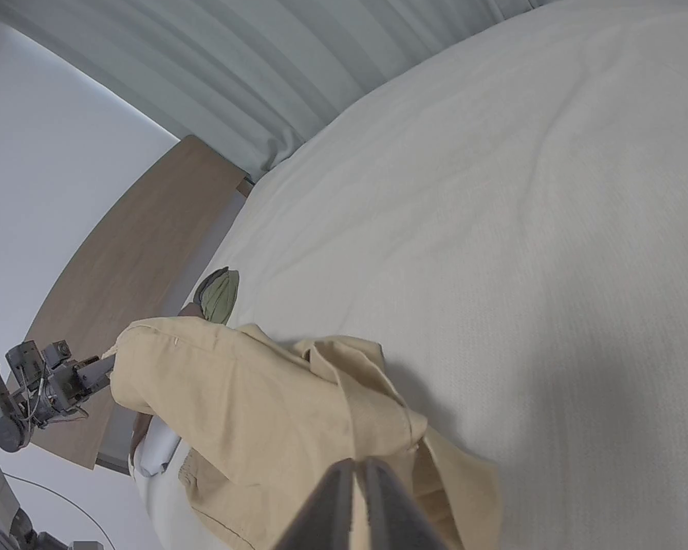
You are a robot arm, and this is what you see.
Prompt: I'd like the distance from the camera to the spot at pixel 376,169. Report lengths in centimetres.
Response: Roughly 40.6cm from the viewpoint.

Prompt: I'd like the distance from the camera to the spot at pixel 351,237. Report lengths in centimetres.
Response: Roughly 32.5cm from the viewpoint.

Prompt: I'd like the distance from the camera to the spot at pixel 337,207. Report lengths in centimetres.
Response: Roughly 41.7cm from the viewpoint.

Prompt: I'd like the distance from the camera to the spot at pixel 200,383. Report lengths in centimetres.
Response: Roughly 20.3cm from the viewpoint.

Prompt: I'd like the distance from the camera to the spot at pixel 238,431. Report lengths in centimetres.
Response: Roughly 17.2cm from the viewpoint.

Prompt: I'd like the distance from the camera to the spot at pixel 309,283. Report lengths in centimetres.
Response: Roughly 33.5cm from the viewpoint.

